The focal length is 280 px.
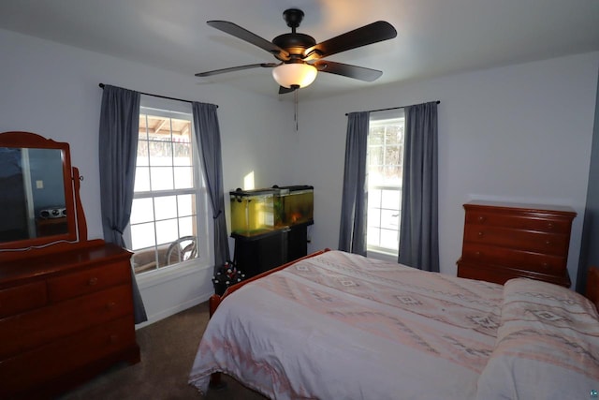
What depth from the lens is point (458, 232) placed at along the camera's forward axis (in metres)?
2.99

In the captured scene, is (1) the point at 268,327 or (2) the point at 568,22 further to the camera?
(2) the point at 568,22

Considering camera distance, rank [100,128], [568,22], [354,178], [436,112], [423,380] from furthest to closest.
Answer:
[354,178] → [436,112] → [100,128] → [568,22] → [423,380]

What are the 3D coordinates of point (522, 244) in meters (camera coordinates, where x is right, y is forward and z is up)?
(1.82, 2.28, -0.37)

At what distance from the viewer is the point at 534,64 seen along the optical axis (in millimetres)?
2500

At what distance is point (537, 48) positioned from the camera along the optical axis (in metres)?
2.21

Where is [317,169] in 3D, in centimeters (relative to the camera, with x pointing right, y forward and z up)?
(26, 401, 44)

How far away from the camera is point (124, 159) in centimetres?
246

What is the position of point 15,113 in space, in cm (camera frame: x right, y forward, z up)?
(-202, 199, 61)

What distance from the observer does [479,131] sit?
281 cm

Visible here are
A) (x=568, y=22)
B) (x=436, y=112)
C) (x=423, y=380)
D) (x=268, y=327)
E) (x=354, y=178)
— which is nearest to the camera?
(x=423, y=380)

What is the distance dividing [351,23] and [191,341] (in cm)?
280

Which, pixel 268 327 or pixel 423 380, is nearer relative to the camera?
pixel 423 380

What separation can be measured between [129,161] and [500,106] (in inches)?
137

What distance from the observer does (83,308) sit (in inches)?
74.2

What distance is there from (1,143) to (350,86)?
3114 mm

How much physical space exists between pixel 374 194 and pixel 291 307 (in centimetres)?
240

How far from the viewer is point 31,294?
1.67 metres

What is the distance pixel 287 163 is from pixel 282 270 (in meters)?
2.26

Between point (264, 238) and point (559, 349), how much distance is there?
2.64 m

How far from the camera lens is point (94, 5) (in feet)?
5.38

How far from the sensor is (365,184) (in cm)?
349

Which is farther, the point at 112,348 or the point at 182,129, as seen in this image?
the point at 182,129
